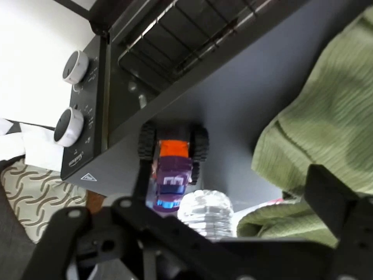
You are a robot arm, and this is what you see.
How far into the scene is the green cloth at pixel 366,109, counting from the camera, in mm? 161 millimeters
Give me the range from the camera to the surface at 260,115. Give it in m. 0.219 meters
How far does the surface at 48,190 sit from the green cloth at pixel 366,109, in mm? 1313 millimeters
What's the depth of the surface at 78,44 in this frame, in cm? 39.5 centimeters
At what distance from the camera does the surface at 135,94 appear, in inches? 13.0 inches
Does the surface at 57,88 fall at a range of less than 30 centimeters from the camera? No
